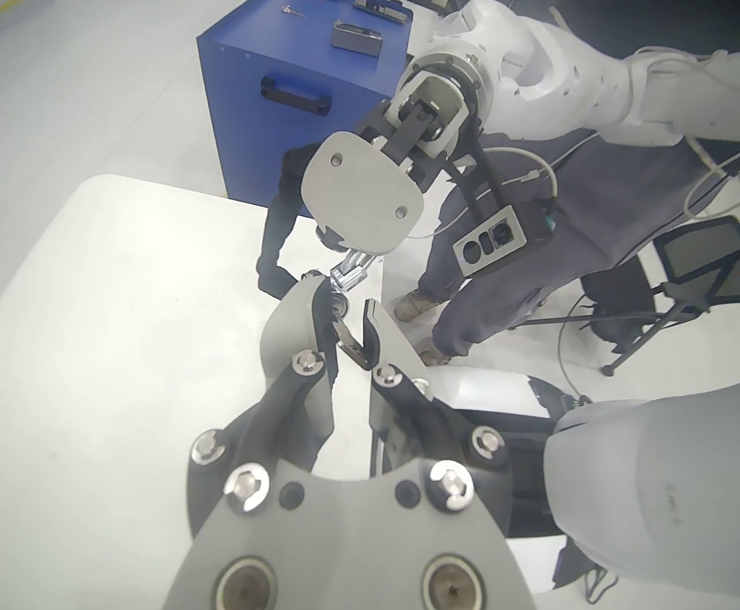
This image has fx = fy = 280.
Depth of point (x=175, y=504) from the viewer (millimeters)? 326 mm
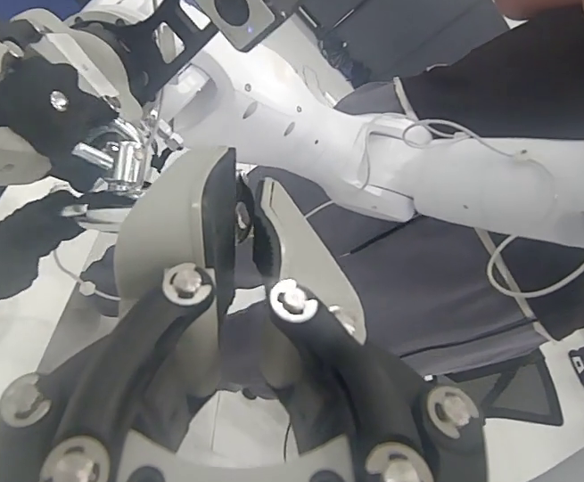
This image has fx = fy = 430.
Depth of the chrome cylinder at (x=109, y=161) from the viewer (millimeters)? 168 mm
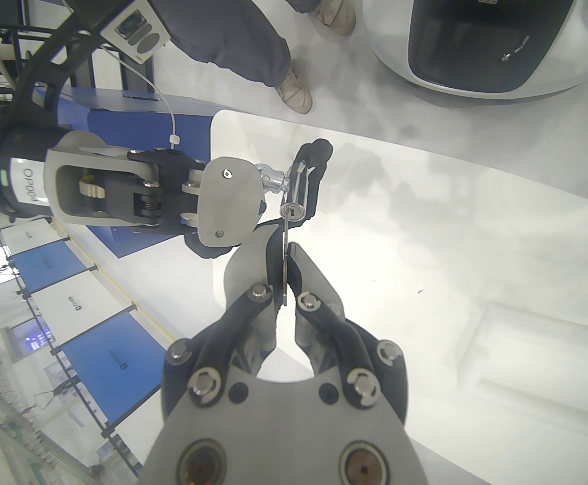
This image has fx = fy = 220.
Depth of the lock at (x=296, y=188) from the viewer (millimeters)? 160 mm
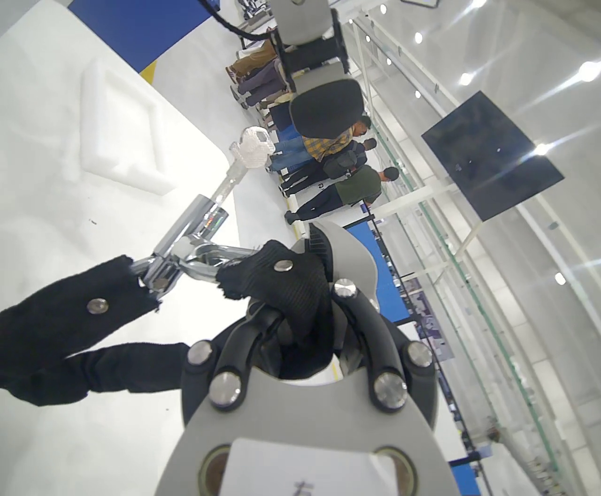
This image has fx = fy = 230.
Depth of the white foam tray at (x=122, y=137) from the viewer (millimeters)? 373 mm
